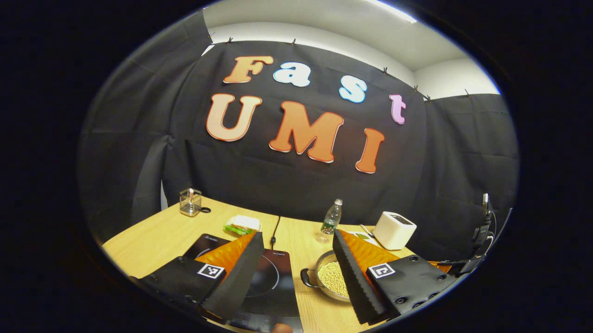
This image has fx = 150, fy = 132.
- Less than 1m between the lens and the spot at pixel (336,209)? (Y/N)
- Y
- Give the depth of the spot at pixel (213,152) relative to the camera. Tell me briefly.
- Estimated at 0.748m.
- Quick sanity check: the spot at pixel (324,181) more than 0.4m out from the camera? (Y/N)
- Y
- Estimate, in the real 3D scene, the distance from the spot at pixel (336,209) to the spot at pixel (375,118). Tell me briefly.
- Roughly 0.632m.
- Which is at less depth: the spot at pixel (318,81) or the spot at pixel (353,255)? Answer in a sentence.
- The spot at pixel (353,255) is nearer the lens.
- Determine whether the spot at pixel (356,163) is located at a distance greater than 2m from the camera. (Y/N)
- N
- From where this photo was taken, how far away is the spot at pixel (375,118)? Tell me briefly.
- Around 0.738m.
